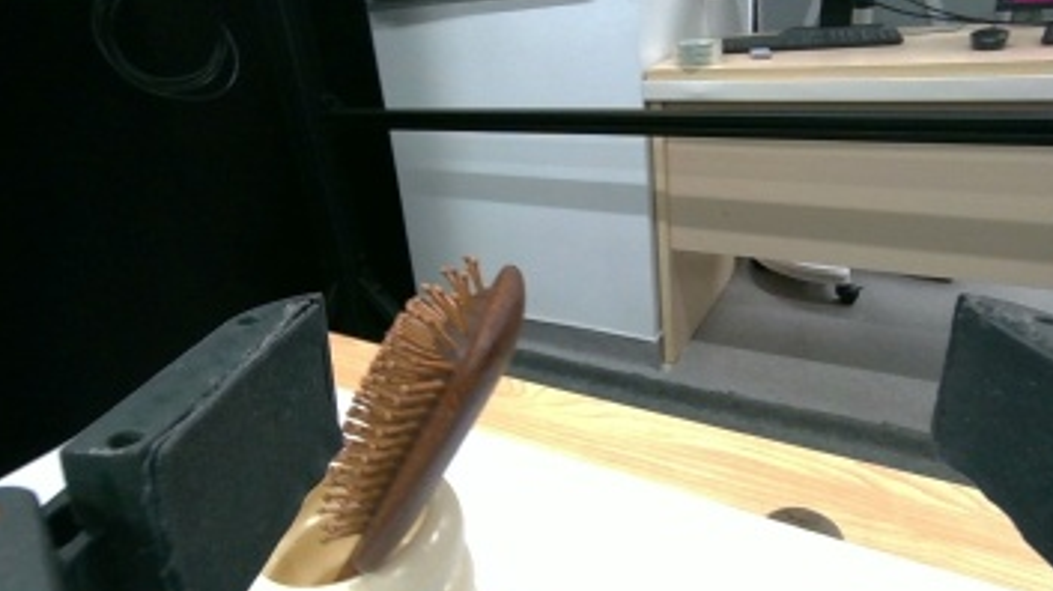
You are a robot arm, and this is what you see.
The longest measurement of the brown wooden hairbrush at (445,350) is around 10.6 centimeters.
